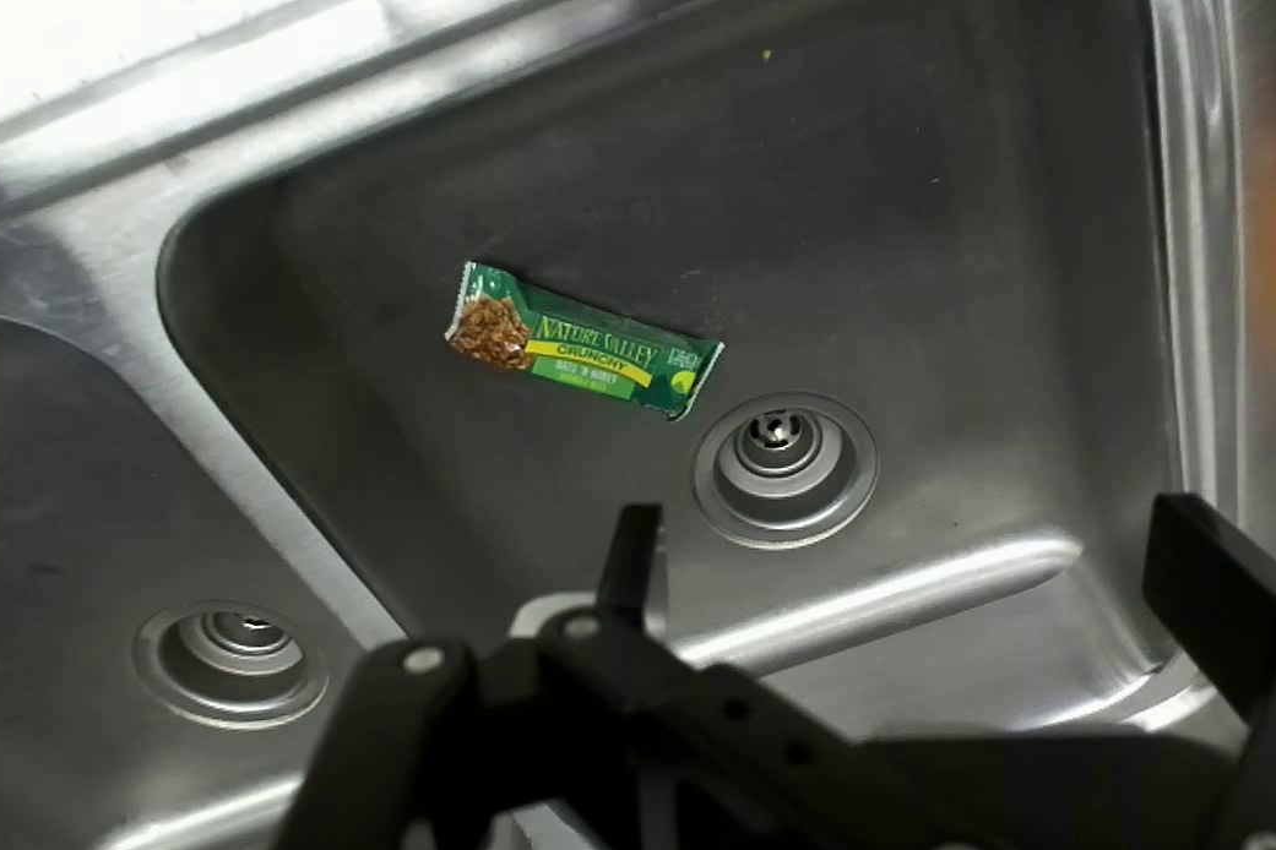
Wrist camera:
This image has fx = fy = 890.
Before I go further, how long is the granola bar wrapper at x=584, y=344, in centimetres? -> 13.0 centimetres.
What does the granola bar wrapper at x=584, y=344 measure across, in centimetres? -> 4.3 centimetres.
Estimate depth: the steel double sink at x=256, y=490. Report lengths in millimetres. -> 356 millimetres.
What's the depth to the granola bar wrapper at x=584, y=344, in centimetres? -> 45.3 centimetres.
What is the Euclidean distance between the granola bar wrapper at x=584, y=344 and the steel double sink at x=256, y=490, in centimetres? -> 16.4 centimetres.
